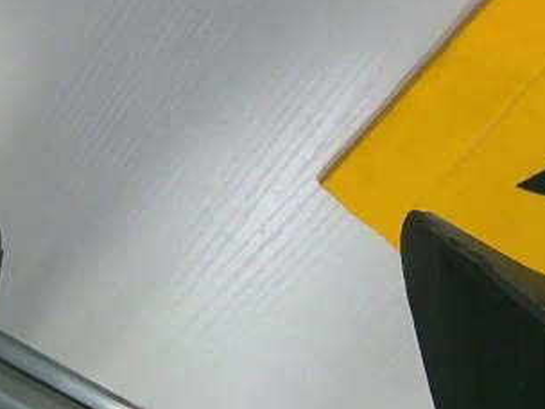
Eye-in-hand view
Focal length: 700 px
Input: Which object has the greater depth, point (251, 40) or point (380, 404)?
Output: point (380, 404)
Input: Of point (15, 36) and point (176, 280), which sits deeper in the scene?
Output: point (176, 280)
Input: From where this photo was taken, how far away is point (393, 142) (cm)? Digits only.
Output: 30.5
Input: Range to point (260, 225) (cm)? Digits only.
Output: 31.1
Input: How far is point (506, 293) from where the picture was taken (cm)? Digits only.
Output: 10.4
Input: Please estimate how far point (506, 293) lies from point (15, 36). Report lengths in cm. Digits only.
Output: 21.4
